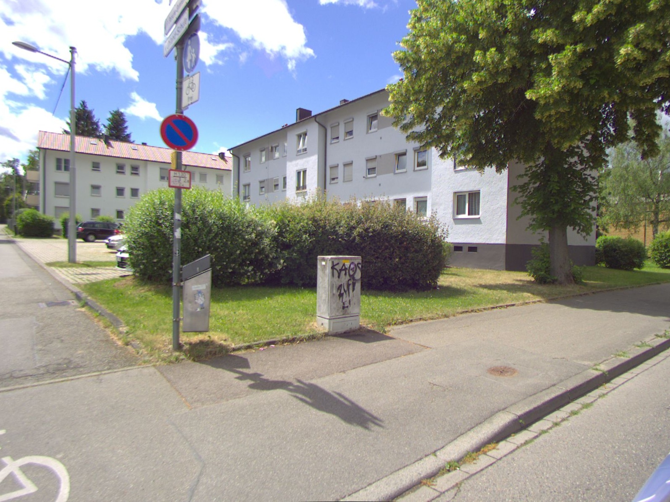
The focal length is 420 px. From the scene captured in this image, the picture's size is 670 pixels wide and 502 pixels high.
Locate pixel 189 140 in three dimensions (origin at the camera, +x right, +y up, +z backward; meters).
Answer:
(-1.68, 1.23, -4.85)

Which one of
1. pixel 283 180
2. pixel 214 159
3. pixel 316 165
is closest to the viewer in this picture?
pixel 316 165

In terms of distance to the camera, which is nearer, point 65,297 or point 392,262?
point 65,297

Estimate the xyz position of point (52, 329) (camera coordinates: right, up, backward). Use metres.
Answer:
(-3.77, -1.00, -5.71)

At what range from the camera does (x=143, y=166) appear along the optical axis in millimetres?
50841

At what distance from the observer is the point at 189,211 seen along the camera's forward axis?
27.0ft

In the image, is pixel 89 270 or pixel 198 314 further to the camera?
pixel 89 270

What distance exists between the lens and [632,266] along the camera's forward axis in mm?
20958

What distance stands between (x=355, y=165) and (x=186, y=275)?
1916cm

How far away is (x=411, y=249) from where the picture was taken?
9942 mm

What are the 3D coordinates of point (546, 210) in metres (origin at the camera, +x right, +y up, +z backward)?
(6.73, 1.24, -12.94)

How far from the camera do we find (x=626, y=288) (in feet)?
43.7

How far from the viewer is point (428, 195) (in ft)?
70.3

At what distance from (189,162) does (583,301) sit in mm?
51267

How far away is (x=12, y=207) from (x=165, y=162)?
26594mm

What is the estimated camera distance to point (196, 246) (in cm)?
804

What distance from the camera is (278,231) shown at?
982 cm

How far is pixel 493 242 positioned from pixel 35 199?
169ft

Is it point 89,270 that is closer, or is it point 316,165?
point 89,270

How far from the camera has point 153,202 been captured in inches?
332

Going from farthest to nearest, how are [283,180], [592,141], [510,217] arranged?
[283,180], [510,217], [592,141]

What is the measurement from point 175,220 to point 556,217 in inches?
448

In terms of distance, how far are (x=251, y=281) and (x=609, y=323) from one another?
724 centimetres
